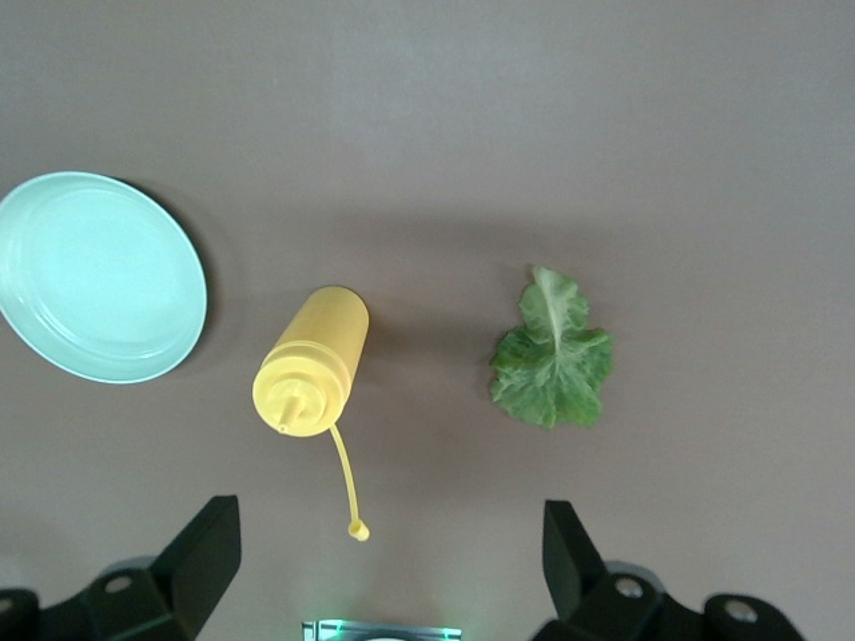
Distance from the jaw tips to the yellow squeeze bottle located at (303, 381) along the approach axis (centimetres)? 17 centimetres
Identify whether the yellow squeeze bottle located at (303, 381) is left or right of the gripper in the image. left
how far forward must the claw go to be level with the lettuce located at (551, 363)
[centimetres] 33 centimetres
